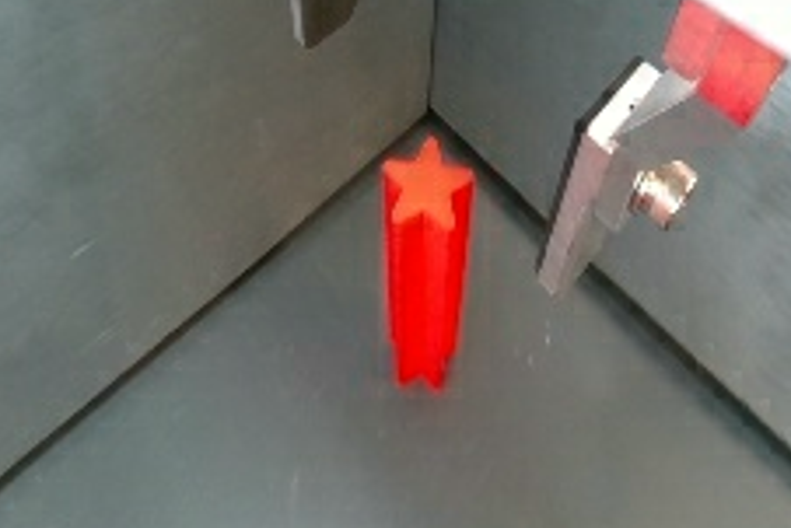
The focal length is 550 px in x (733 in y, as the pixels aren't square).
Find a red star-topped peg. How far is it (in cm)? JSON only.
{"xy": [425, 197], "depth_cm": 20.5}
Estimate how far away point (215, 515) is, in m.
0.252
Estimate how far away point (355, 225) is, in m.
0.330
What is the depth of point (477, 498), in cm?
25.4
